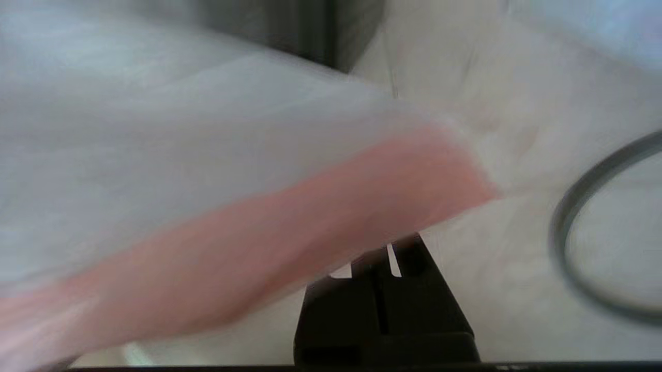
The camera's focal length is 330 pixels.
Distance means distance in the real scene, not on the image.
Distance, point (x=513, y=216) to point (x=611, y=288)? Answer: Around 6.2 inches
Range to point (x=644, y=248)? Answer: Around 15.0 inches
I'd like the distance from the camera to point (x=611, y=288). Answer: Around 16.3 inches
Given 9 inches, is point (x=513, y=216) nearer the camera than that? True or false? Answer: False
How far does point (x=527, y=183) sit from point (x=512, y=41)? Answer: Around 6.3 inches
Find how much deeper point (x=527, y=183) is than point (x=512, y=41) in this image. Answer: Around 2.3 inches
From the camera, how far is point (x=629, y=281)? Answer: Around 15.9 inches
